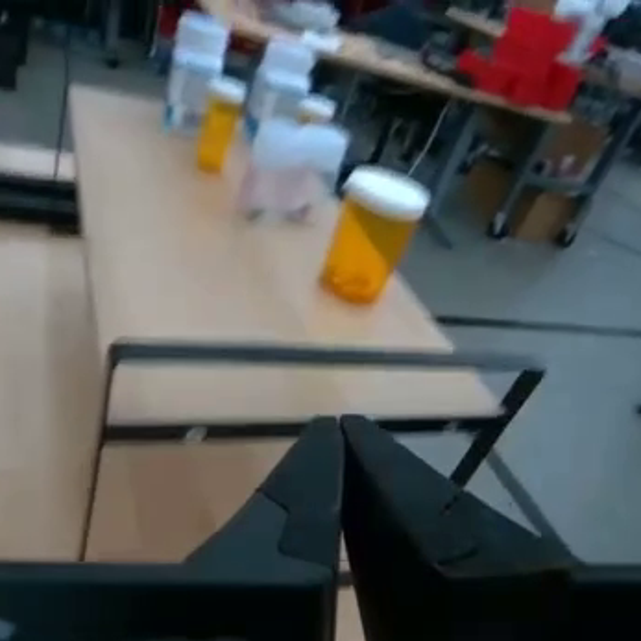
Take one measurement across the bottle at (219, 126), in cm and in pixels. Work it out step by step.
Real size ≈ 6.6 cm
Endpoints: (210, 172), (229, 78)
Apparent size = √((229 − 210)² + (172 − 78)²) = 96 px
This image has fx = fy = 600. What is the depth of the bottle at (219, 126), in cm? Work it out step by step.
Distance from the camera = focal length × real size ÷ apparent size = 600 × 6.6 ÷ 96 = 41.2 cm
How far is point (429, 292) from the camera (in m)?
2.634
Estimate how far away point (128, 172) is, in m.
0.403
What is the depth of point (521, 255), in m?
3.316
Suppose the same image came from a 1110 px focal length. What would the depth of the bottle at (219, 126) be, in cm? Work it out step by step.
Distance from the camera = focal length × real size ÷ apparent size = 1110 × 6.6 ÷ 96 = 76.3 cm
